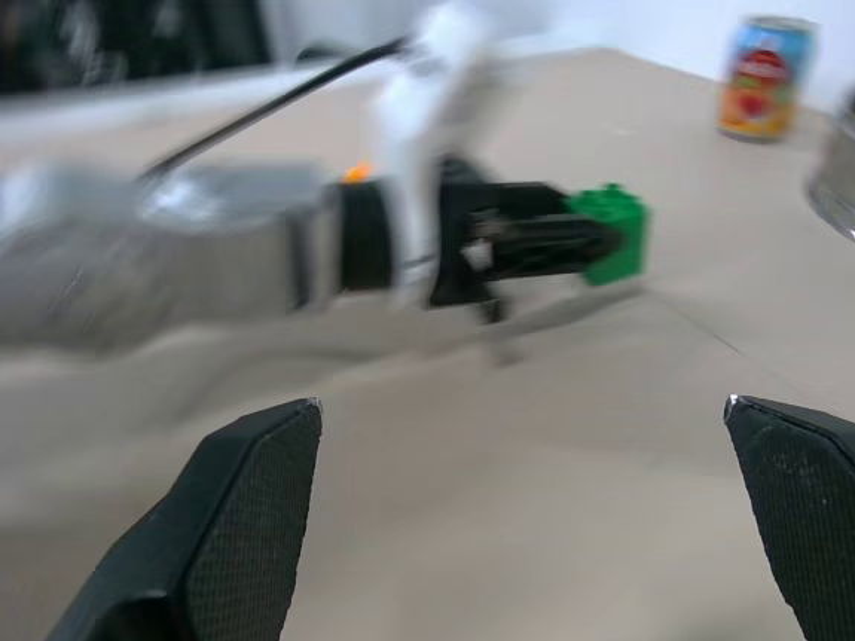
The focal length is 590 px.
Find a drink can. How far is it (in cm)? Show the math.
Position in the image: (770, 55)
Edge pixels: (729, 67), (799, 87)
Span in the image = √((799 - 729)² + (87 - 67)²) = 73 px
Actual span ≈ 6.1 cm
Depth = focal length × actual span / span in the image = 590 × 6.1 / 73 = 49.3 cm
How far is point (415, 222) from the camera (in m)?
0.238
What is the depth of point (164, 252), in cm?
20.4
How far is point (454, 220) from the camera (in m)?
0.240
